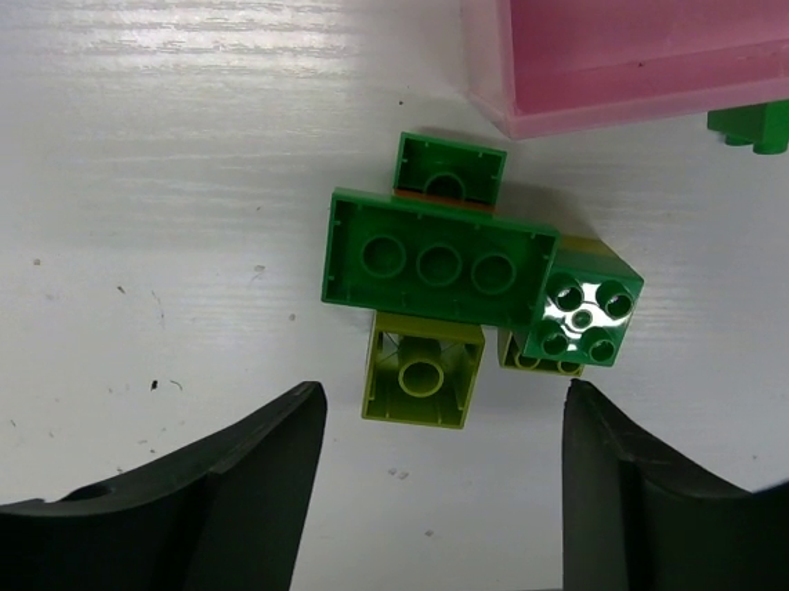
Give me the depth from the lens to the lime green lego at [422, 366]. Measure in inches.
~6 inches
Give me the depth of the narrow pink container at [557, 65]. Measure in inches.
~7 inches
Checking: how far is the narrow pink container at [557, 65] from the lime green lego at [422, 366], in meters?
~0.10 meters
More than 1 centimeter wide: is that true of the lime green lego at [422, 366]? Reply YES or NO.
YES
